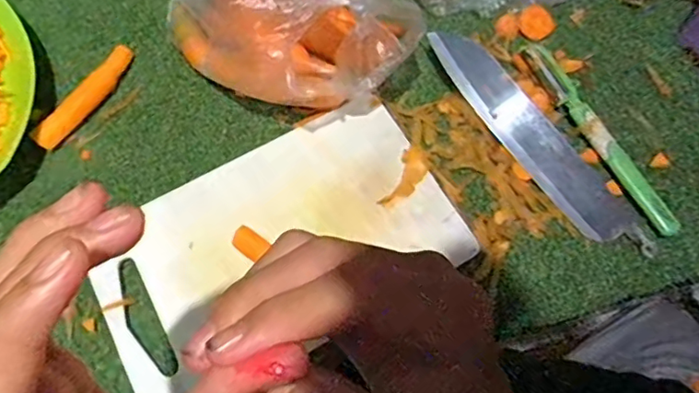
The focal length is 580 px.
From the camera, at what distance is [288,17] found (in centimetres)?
36.7

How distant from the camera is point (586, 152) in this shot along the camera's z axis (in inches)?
17.09

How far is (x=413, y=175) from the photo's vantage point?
0.416m

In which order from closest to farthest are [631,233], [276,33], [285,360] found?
[285,360]
[276,33]
[631,233]

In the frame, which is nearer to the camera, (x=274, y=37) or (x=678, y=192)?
(x=274, y=37)

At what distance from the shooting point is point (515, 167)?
42.4cm

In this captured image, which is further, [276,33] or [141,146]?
[141,146]

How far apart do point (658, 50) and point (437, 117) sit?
7.72 inches

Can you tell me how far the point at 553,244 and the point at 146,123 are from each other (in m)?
0.318

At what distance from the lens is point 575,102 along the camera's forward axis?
17.38 inches

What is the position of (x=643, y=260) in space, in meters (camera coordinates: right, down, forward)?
(0.204, 0.044, 0.411)

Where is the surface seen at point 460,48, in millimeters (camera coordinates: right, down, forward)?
(84, -113, 437)

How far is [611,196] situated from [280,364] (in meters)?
0.348

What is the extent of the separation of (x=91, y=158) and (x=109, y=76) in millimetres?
71

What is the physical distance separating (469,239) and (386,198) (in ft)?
0.210

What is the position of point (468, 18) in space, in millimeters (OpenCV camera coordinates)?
(98, -148, 477)

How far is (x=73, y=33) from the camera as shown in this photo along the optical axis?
0.479m

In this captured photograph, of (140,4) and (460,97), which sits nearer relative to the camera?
(460,97)

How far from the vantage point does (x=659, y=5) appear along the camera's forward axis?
494 mm

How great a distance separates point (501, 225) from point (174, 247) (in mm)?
229

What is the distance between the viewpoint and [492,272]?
0.401 metres

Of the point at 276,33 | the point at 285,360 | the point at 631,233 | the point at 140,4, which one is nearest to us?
the point at 285,360

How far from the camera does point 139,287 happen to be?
39.2 centimetres
